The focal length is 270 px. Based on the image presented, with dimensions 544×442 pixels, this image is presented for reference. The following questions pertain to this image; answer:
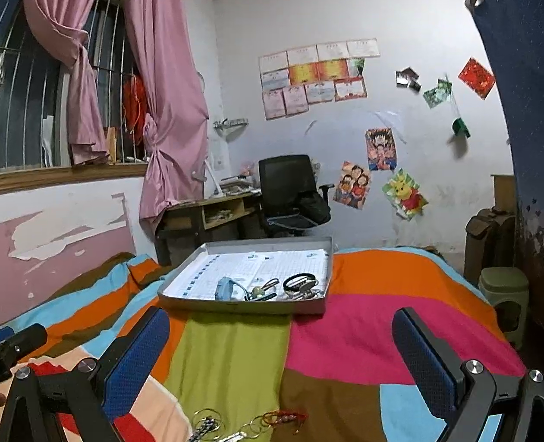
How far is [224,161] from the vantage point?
2.45 metres

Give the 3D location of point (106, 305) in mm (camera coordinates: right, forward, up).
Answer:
(-630, 823, -309)

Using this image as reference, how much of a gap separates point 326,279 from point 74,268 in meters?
1.12

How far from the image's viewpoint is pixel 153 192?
144.0cm

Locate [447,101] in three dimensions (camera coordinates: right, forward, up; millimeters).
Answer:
(1526, 1777, 1074)

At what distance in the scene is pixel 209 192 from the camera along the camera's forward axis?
2099mm

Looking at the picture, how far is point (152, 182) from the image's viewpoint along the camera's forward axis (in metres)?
1.47

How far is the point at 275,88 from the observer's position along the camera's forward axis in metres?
2.28

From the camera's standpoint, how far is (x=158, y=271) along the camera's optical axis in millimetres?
1041

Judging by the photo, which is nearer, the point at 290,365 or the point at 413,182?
the point at 290,365

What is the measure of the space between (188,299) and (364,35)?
258.3cm

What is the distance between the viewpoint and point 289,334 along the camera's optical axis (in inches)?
15.67

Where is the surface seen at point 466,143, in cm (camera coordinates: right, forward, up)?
(168.4, 178.0, 69.9)

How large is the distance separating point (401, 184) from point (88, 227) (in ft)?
7.38

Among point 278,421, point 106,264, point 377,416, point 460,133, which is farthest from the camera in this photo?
point 460,133

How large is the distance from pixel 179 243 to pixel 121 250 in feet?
1.20

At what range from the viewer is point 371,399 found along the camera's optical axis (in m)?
0.27

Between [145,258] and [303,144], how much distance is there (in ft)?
5.45

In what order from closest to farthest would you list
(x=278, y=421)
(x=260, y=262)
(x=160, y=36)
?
(x=278, y=421)
(x=260, y=262)
(x=160, y=36)

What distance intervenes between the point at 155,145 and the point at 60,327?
126.7 cm

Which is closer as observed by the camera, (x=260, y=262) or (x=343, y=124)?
(x=260, y=262)

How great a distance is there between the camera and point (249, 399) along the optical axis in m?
0.31
